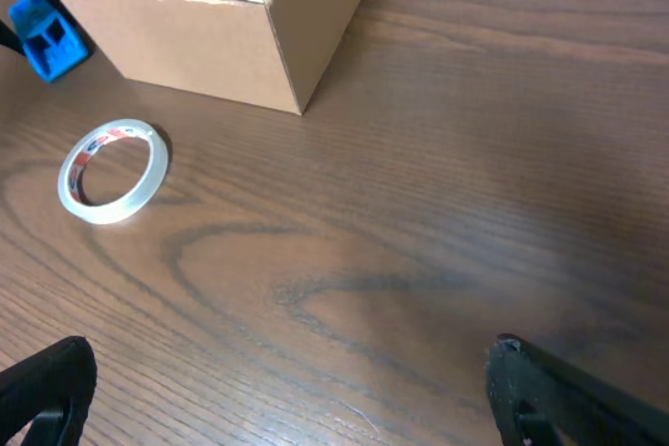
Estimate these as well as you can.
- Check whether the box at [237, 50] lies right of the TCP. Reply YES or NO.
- NO
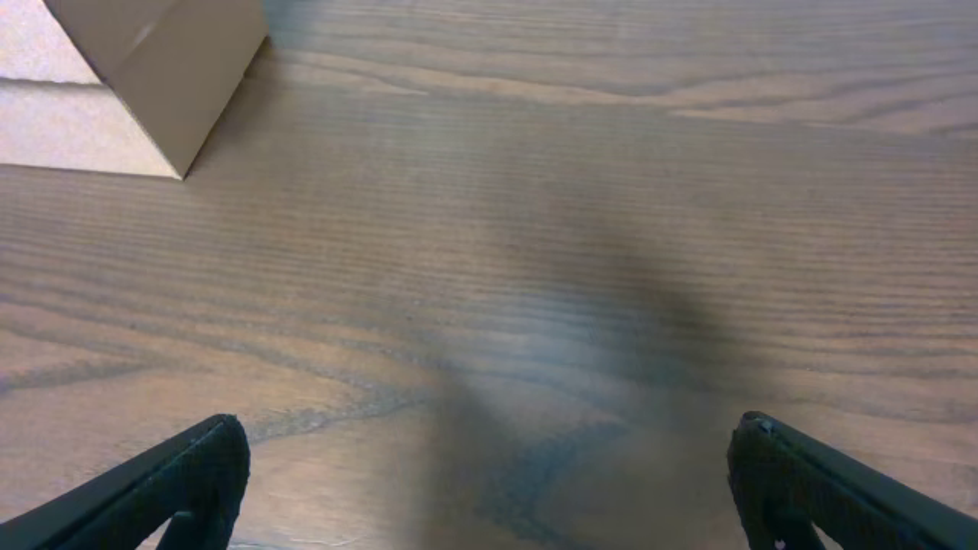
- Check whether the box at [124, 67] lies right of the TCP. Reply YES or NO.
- NO
